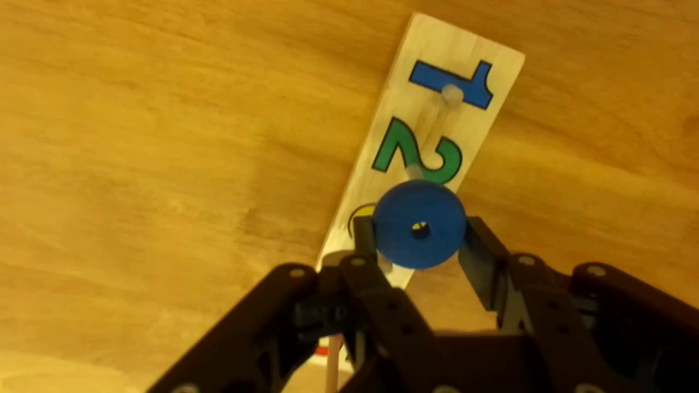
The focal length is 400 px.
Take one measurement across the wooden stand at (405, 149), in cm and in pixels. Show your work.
Physical size: about 5.6 cm
Endpoints: (367, 134), (466, 173)
Size in the image = sqrt((466 - 367)^2 + (173 - 134)^2) = 106 px
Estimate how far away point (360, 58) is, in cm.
18.7
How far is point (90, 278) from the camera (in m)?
0.246
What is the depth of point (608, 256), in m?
0.235
